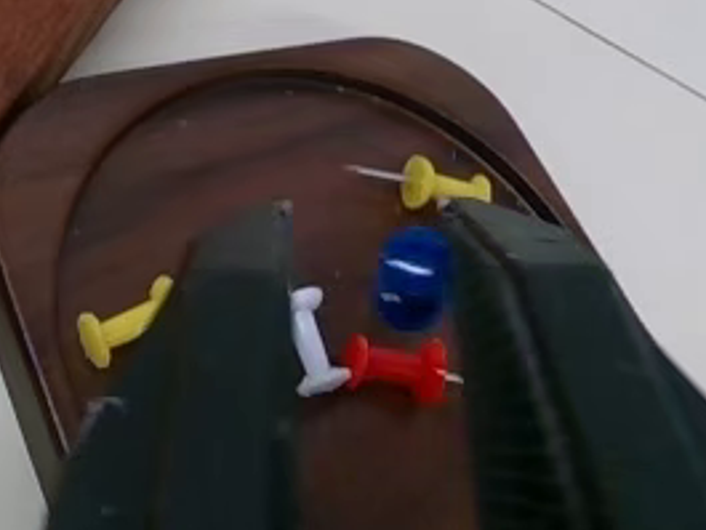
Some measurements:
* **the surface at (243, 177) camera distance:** 5.9 inches
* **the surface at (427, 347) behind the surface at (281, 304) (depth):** 2.9 inches
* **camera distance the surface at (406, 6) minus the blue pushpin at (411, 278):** 1.9 inches
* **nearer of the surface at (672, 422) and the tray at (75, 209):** The surface at (672, 422)
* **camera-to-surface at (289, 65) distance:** 6.3 inches
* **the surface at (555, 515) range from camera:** 2.7 inches
